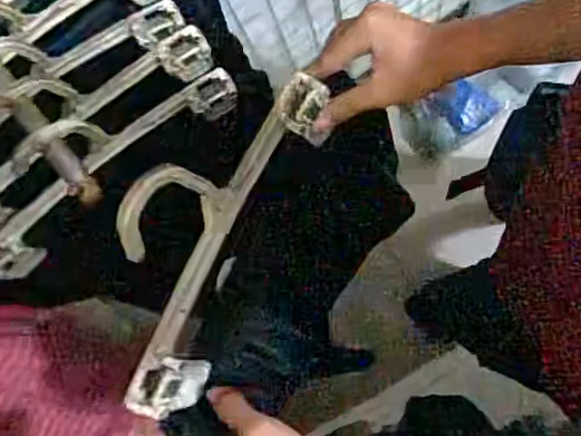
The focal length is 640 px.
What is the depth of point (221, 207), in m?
0.392
